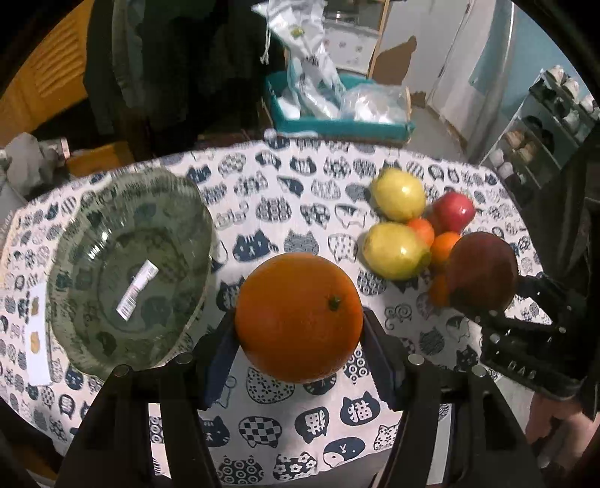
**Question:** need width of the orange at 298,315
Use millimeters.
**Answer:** roughly 58 millimeters

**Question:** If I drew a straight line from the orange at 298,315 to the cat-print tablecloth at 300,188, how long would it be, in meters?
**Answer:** roughly 0.234 meters

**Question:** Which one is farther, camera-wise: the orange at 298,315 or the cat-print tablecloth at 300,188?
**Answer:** the cat-print tablecloth

